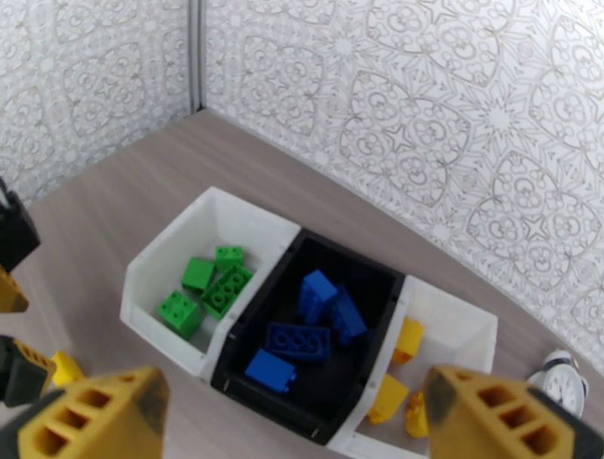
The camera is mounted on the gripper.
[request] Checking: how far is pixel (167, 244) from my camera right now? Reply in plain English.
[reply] The distance from the camera to pixel (167, 244) is 0.311 m.
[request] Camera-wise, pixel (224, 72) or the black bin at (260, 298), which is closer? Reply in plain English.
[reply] Of the two, pixel (224, 72) and the black bin at (260, 298), the one nearest the camera is the black bin at (260, 298).
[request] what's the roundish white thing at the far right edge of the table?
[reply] It looks like a small white clock or timer with a round face.
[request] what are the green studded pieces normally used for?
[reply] building toy models
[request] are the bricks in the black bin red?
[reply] no, they're blue
